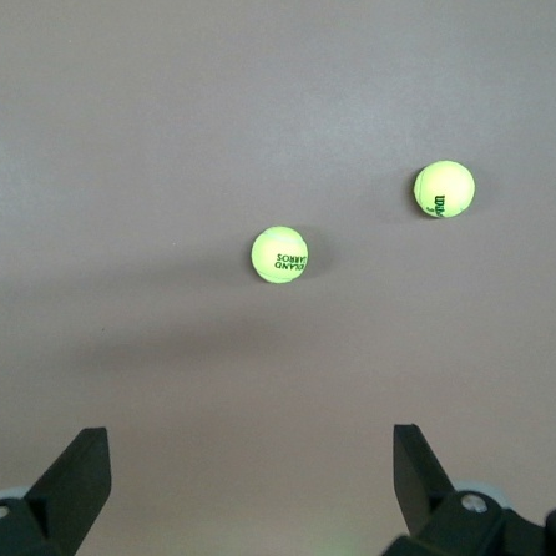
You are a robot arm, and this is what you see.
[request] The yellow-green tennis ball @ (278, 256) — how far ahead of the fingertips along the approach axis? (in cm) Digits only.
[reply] 40.6
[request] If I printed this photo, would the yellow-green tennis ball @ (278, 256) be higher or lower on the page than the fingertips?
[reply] higher
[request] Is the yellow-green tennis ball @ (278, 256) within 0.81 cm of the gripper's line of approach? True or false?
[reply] false
